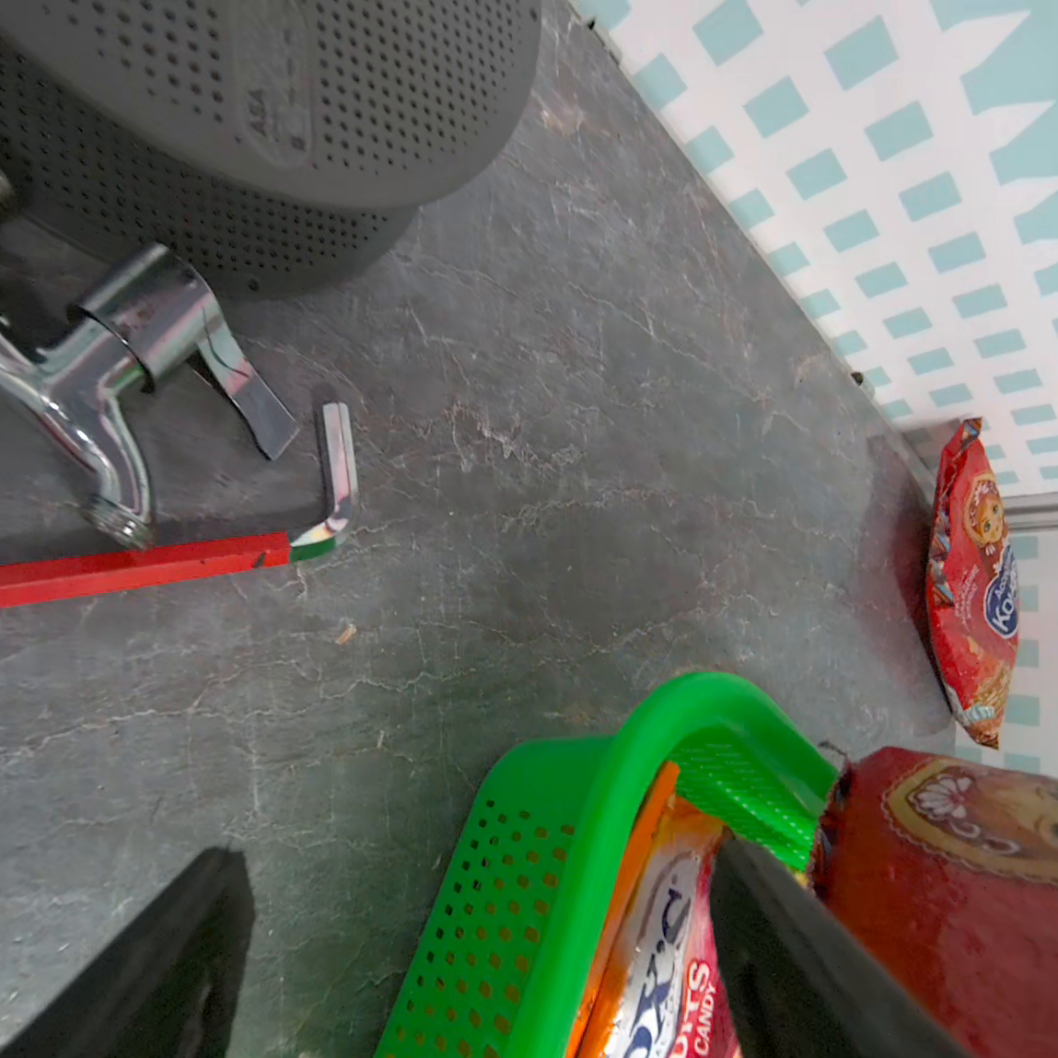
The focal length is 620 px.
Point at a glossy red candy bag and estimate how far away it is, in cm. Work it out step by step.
Position in the image: (970, 485)
Opposite edges: (972, 419), (972, 736)
Apparent size = 736 − 419 = 317 px
Physical size ≈ 30.2 cm
Depth = focal length × physical size ÷ apparent size = 620 × 30.2 ÷ 317 = 59.1 cm
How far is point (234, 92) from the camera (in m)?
0.15
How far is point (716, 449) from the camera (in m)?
0.40
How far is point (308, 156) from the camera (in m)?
0.16
